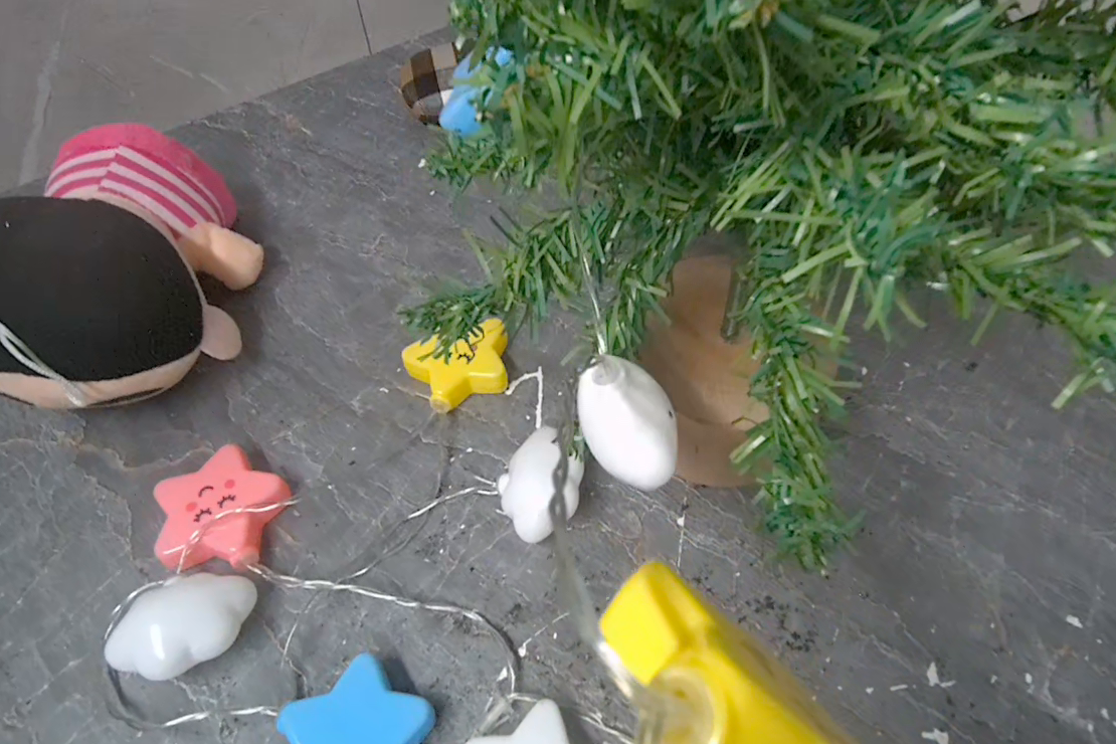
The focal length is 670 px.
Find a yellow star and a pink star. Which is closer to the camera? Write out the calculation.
Yellow star: pixel (473, 368), depth ≈ 36.0 cm
Pink star: pixel (204, 498), depth ≈ 31.3 cm
Compare the depths: 31.3 < 36.0
Closer to the camera: pink star
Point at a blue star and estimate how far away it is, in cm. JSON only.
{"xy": [359, 728], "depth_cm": 26.2}
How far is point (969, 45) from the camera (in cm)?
17.2
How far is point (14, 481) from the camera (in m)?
0.333
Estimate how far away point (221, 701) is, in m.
0.281
